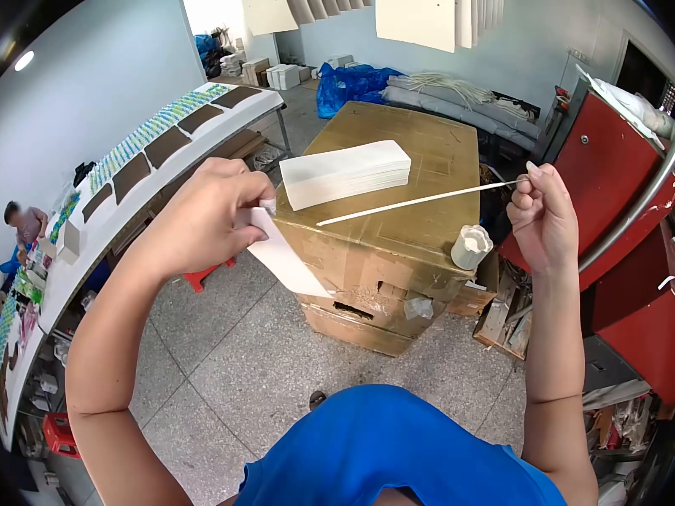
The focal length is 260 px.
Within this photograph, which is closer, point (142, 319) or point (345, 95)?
point (142, 319)

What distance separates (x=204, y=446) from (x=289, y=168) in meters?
1.537

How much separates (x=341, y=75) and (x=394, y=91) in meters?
0.709

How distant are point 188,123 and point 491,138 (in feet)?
8.219

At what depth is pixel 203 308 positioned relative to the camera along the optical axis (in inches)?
59.02

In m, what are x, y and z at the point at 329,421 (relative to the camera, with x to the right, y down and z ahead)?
(-0.011, 0.236, 0.306)

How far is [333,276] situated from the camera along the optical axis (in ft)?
2.292

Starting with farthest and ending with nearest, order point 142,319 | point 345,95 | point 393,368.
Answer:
point 345,95, point 393,368, point 142,319

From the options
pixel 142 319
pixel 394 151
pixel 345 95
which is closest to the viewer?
pixel 142 319

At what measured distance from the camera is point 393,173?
1.907ft

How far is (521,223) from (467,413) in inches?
50.17

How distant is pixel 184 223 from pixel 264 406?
4.362 ft

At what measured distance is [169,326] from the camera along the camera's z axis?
1415 mm

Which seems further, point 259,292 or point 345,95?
point 345,95

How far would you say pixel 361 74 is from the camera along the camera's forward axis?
258.4cm

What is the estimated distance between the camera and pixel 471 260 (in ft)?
1.449

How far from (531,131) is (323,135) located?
212.5cm

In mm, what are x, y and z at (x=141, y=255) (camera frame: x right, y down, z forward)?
(-165, 1, 172)

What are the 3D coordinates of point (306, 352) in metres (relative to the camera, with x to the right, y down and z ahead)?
(-0.168, 0.540, 1.333)

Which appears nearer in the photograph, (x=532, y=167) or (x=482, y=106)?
(x=532, y=167)

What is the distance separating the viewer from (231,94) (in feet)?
5.152

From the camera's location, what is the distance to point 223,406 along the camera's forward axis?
1.163m

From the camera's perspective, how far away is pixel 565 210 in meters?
0.187
